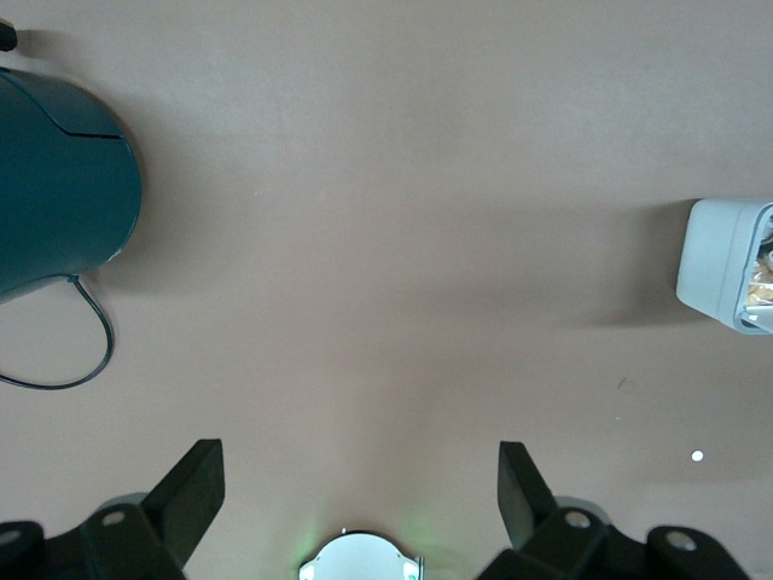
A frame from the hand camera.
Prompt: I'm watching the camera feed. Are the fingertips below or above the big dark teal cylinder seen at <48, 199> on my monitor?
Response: below

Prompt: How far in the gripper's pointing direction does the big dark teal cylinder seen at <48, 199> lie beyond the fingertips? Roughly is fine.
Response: 0.25 m

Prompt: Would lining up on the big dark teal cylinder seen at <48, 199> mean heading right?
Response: no

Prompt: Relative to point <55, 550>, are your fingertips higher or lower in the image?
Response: higher

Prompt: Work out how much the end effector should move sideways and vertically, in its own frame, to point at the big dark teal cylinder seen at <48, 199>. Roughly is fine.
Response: 0.29 m to the left and 0.12 m up

